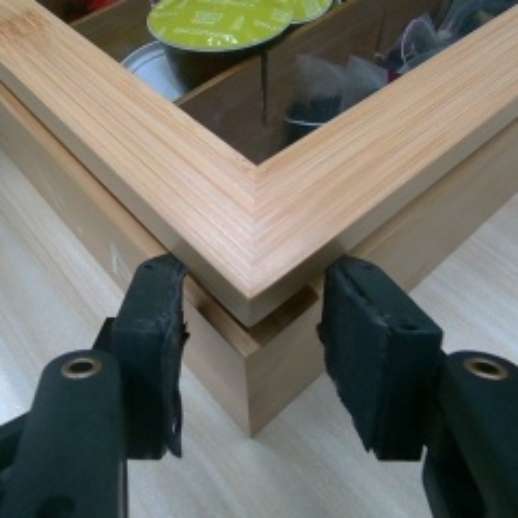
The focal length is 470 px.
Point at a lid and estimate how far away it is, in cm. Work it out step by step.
Location: (201, 26)
Edges: (150, 25), (285, 25)
Apparent span = 285 - 150 = 135 px
Actual span ≈ 4.9 cm
Depth = focal length × actual span / apparent span = 470 × 4.9 / 135 = 17.1 cm
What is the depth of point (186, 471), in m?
0.159
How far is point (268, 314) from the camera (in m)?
0.089
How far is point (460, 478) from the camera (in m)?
0.066
